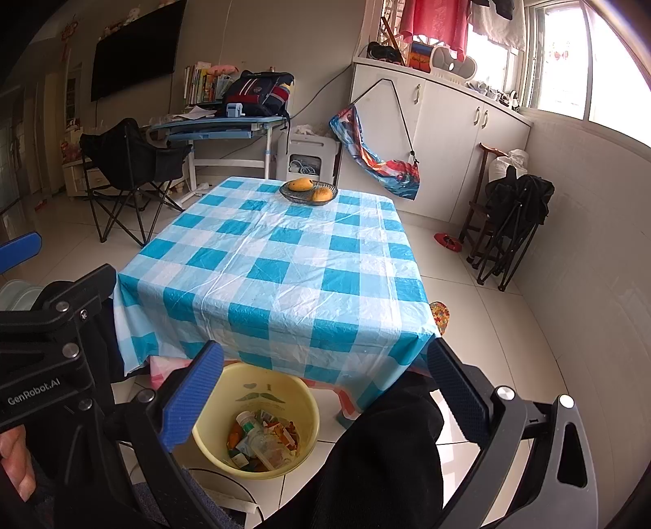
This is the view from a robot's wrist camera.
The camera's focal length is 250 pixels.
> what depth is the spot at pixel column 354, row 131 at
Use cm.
121.0 centimeters, roughly.
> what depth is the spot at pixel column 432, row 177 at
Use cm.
134.8 centimeters, roughly.
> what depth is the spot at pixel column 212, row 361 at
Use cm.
9.4 centimeters, roughly.
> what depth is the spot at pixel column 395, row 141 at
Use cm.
125.0 centimeters, roughly.
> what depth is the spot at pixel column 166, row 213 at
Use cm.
133.5 centimeters, roughly.
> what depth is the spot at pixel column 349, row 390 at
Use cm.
38.3 centimeters, roughly.
